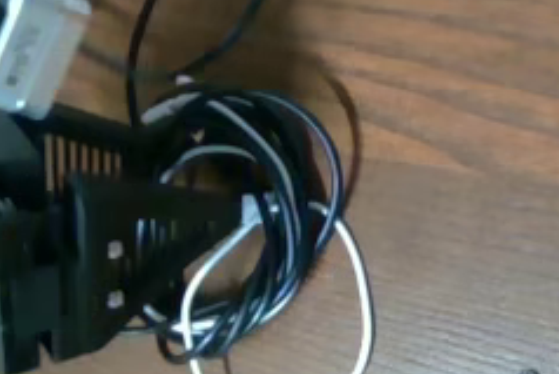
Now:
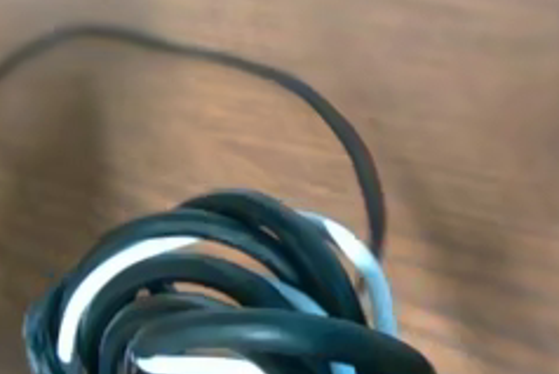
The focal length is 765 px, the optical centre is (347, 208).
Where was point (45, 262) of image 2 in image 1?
hidden
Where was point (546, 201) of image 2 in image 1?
out of view
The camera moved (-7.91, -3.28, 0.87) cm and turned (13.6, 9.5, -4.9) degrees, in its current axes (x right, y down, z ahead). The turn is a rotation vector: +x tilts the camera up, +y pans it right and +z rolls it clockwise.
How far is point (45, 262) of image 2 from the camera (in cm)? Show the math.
Match in image 1: hidden, so can't triangulate
Depth by eye ≈ 39.4 cm
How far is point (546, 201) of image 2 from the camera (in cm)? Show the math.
Match in image 1: out of view, so can't triangulate
Depth by eye ≈ 32.4 cm
